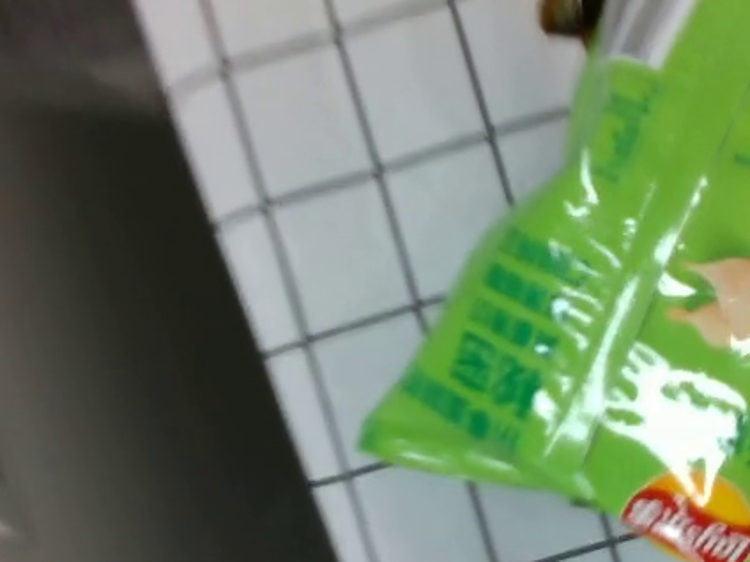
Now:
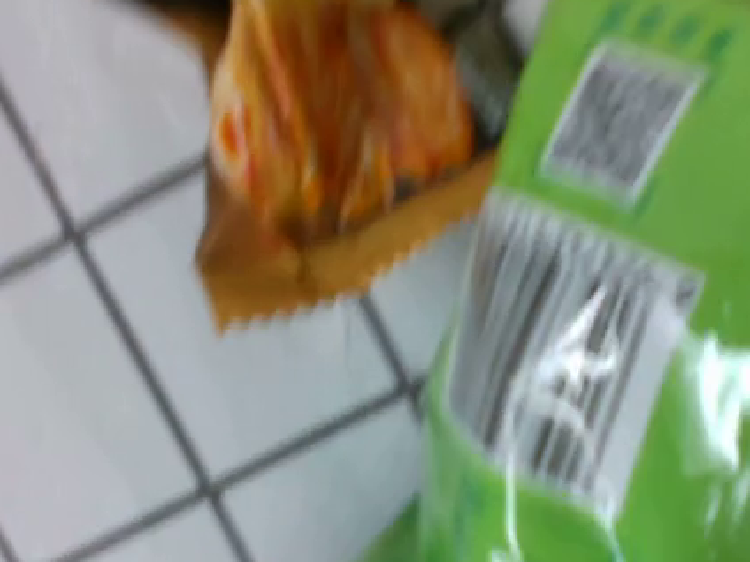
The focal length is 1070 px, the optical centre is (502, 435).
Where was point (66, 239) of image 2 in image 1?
[446, 2]
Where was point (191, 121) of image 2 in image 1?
out of view
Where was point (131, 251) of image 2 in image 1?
[477, 5]
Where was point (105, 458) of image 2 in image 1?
[439, 110]
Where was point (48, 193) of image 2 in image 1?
out of view
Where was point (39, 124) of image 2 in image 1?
out of view
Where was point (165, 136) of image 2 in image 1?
out of view
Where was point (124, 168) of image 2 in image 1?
out of view
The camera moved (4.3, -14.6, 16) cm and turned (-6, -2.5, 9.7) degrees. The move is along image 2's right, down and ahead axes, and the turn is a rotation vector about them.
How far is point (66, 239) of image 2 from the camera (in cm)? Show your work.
Same point in image 1: (446, 2)
Lens distortion: small
With the camera's turn undone = (446, 2) rotated by (6, 2.5, -9.7) degrees = (406, -120)
Shift in y = -120 - 239 = -359 px
Pixels from centre = -120 - 435 = -555 px
Depth = (focal length × move down - pixels from centre × move ahead) / shift = (1070 × (-14.6) - (-555) × 16) / (-359) = (-15622 - (-8880)) / (-359) = -6742 / (-359) = 18.8 cm
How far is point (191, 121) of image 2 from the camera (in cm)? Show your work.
Same point in image 1: out of view, so can't triangulate
Estimated depth ≈ 17.8 cm
